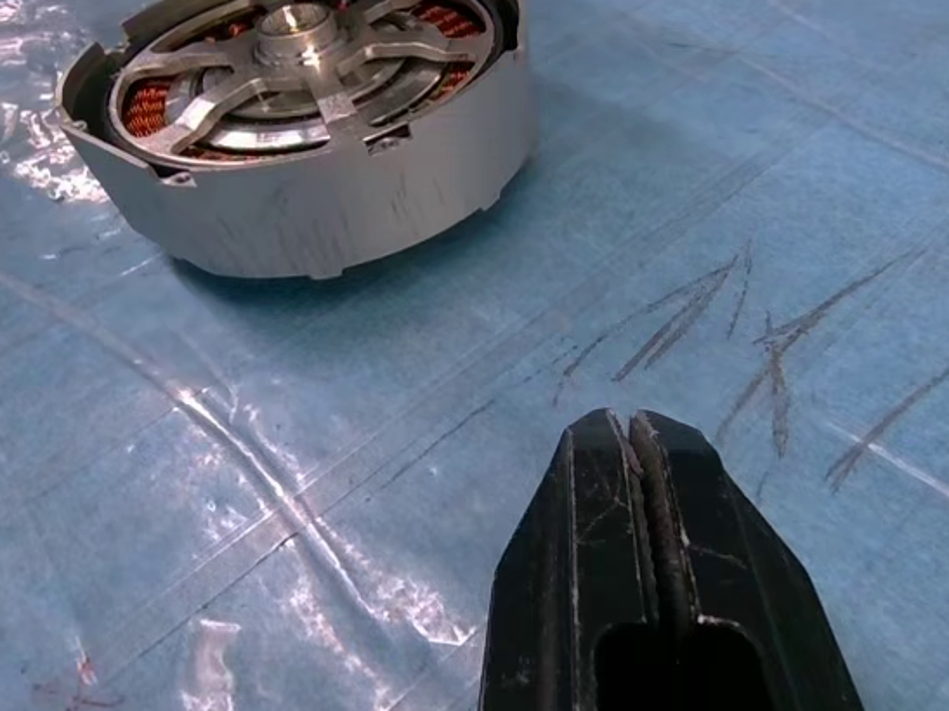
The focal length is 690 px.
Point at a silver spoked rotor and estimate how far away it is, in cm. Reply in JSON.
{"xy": [301, 68], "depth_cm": 14.3}
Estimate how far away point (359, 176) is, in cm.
11.9
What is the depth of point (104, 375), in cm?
13.7
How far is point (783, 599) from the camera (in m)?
0.063
